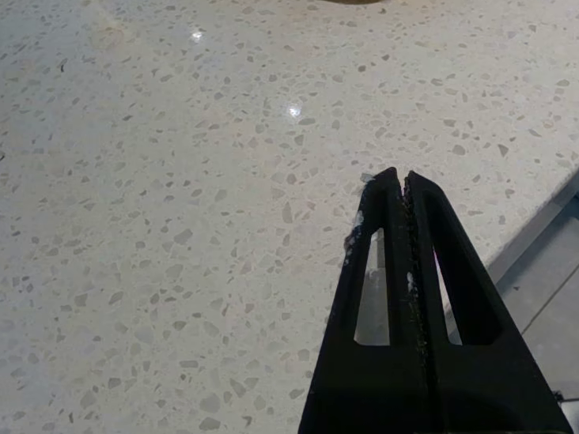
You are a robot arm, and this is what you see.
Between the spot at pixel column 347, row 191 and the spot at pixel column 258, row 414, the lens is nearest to the spot at pixel column 258, row 414.
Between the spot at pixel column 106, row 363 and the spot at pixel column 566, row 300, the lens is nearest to the spot at pixel column 106, row 363.
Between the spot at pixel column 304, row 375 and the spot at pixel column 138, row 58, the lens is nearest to the spot at pixel column 304, row 375.
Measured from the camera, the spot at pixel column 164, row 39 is 22.6 centimetres away.
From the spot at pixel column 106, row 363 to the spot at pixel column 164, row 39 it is 13.8 centimetres.
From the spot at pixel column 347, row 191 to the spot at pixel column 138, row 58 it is 11.1 centimetres.
